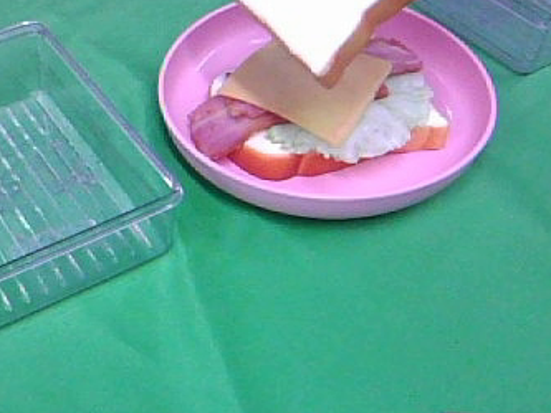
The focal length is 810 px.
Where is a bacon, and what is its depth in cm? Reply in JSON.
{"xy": [225, 121], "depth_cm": 50.8}
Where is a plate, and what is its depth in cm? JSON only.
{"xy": [384, 184], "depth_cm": 49.8}
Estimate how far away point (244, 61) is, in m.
0.57
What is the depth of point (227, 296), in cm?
45.1
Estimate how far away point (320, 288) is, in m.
0.45
